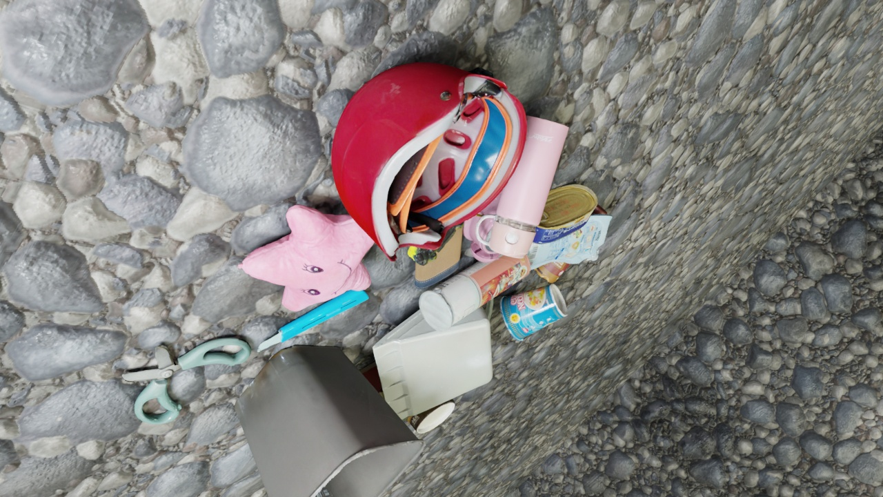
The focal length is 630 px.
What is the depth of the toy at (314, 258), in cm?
78.0
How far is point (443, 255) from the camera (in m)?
0.97
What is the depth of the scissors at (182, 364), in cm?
83.9
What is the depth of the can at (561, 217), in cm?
110.4
